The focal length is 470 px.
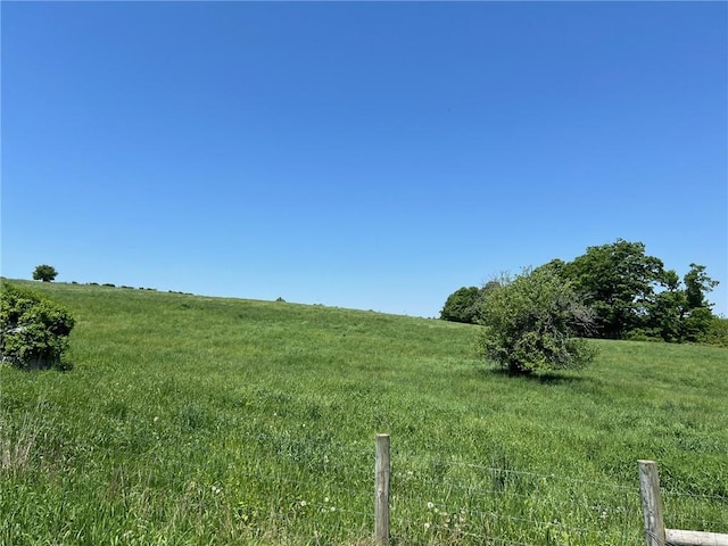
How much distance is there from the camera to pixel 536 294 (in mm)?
21234

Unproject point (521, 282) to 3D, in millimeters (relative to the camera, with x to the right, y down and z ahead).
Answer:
(7492, 460, 22156)

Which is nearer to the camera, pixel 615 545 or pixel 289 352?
pixel 615 545

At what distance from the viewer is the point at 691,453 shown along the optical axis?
9.79 metres

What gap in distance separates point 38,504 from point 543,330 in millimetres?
20202

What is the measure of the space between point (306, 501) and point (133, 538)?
2.00 m

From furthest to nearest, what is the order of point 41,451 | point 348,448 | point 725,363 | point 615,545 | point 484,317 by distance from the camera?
point 725,363, point 484,317, point 348,448, point 41,451, point 615,545

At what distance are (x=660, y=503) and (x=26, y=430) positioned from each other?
25.1ft

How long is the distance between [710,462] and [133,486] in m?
10.1

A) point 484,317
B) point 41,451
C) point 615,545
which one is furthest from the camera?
point 484,317

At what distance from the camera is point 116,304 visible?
1383 inches

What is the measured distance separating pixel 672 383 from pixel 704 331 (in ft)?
191

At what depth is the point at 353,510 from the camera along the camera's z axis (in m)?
5.23

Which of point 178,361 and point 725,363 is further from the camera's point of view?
point 725,363

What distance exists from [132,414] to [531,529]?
23.9 feet

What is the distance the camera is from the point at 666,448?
9.93 metres

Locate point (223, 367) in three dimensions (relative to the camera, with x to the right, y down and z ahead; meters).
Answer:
(-5.51, 3.73, 18.28)

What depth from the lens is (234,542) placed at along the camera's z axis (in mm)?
4297

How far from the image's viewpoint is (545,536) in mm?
4895

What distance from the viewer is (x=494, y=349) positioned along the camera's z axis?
71.3 feet

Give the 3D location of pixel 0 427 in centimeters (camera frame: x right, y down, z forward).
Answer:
(-516, 219, 661)

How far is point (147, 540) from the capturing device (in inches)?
157

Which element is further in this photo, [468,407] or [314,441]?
[468,407]
